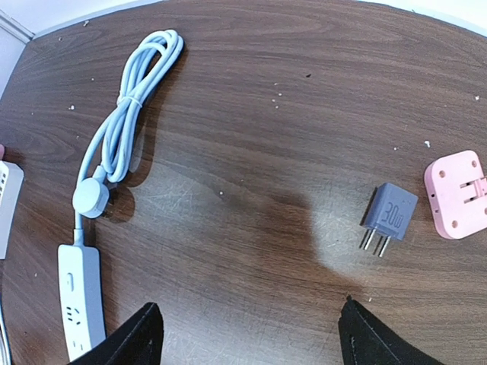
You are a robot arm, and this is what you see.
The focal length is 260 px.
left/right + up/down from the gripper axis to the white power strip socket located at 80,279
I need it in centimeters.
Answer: Left 16.4 centimetres; down 8.2 centimetres
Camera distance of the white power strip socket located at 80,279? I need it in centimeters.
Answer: 20.2 centimetres
